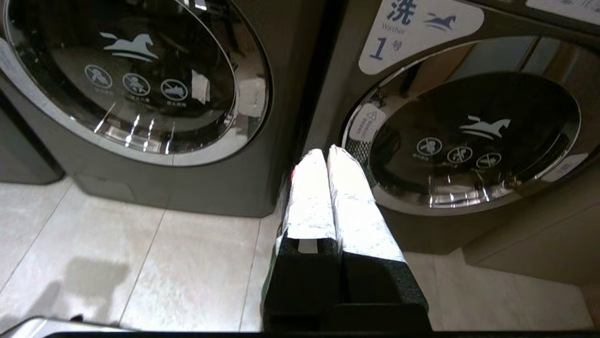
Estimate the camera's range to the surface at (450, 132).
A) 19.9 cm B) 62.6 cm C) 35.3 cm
B

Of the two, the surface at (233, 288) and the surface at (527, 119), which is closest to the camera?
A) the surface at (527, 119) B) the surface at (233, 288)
A

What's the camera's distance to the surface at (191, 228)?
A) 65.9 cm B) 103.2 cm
B

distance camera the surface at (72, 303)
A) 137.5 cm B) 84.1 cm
B

